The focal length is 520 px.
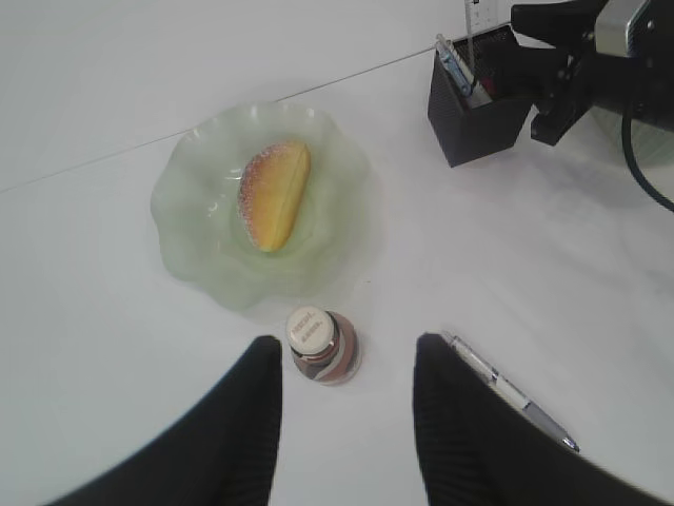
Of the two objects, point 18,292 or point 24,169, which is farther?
point 24,169

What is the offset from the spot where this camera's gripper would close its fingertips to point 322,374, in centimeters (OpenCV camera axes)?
(-1.4, 7.8, 29.0)

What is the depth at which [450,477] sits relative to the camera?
0.291 ft

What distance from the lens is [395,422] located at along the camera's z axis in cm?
47.6

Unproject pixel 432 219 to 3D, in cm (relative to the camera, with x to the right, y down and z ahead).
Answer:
(9.8, -1.7, 53.8)

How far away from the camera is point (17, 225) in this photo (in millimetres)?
588

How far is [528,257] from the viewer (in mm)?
514

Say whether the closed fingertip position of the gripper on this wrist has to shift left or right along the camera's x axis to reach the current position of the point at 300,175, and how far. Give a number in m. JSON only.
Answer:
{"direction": "left", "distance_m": 0.040}

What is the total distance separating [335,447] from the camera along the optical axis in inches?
18.67

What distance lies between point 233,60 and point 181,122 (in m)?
0.100

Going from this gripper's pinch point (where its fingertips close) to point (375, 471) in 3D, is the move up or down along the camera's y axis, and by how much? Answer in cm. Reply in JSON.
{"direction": "down", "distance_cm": 17.8}

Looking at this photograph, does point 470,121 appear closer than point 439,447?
No

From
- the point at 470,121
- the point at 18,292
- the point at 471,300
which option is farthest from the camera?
the point at 18,292

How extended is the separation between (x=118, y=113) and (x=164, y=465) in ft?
2.065

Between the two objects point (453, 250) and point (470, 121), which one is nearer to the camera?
point (470, 121)

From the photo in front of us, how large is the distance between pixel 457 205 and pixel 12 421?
495 mm

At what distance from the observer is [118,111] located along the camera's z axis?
626 millimetres

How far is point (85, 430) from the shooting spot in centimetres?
50.3

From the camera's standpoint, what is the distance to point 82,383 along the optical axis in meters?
0.519

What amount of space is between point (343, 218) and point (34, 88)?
437mm

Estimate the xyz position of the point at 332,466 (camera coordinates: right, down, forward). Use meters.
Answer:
(-0.005, 0.207, 0.469)

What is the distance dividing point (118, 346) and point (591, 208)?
49.7 cm

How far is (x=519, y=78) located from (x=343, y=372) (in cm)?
30.9

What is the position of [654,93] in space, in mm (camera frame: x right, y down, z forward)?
(208, -94, 344)

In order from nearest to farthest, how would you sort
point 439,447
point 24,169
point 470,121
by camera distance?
1. point 439,447
2. point 470,121
3. point 24,169

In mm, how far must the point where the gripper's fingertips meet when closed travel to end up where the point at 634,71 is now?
331

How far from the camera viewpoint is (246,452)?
0.084 metres
